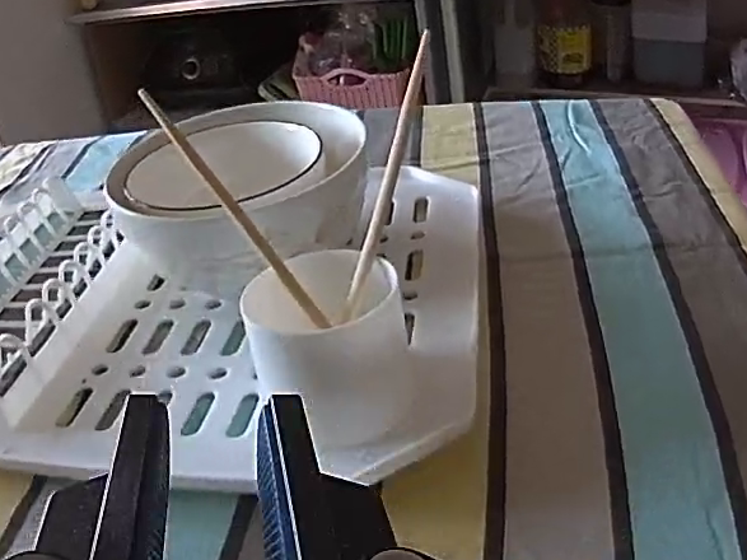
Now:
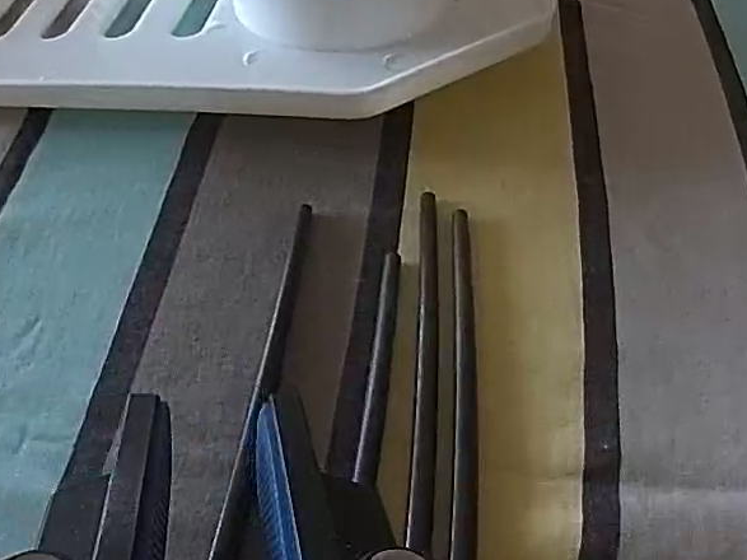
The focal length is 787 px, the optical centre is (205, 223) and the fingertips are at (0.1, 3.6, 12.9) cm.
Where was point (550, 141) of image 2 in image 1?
[471, 497]
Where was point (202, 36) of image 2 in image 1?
[246, 437]
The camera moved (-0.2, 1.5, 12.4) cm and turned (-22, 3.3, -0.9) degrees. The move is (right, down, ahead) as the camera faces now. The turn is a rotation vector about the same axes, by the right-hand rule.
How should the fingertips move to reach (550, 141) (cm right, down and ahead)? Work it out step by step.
Same point in image 1: (471, 497)
Lens distortion: noticeable, but triangulation still works here
Corrected for the turn = (471, 497) rotated by (22, -3.3, 0.9) degrees = (406, 186)
Shift in x = 406 - 550 = -144 px
Pixels from centre = 406 - 205 = 201 px
Depth = (focal length × move right - pixels from centre × move ahead) / shift = (787 × (-0.2) - 201 × 12.4) / (-144) = (-157.4 - 2492.4) / (-144) = -2649.8 / (-144) = 18.4 cm
Right of the camera ≈ 8.7 cm
Down from the camera ≈ -2.1 cm
From the fingertips = (right, down, depth) - fingertips = (8.7, -2.1, 18.4) - (0.1, 3.6, 12.9) = (8.6, -5.7, 5.5) cm
Between the fingers? no
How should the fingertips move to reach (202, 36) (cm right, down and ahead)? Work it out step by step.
Same point in image 1: (246, 437)
Lens distortion: too large to triangulate
Depth ≈ 22.4 cm
Right of the camera ≈ -0.1 cm
Down from the camera ≈ -5.5 cm
From the fingertips = (right, down, depth) - fingertips = (-0.1, -5.5, 22.4) - (0.1, 3.6, 12.9) = (-0.2, -9.1, 9.5) cm
Between the fingers? no
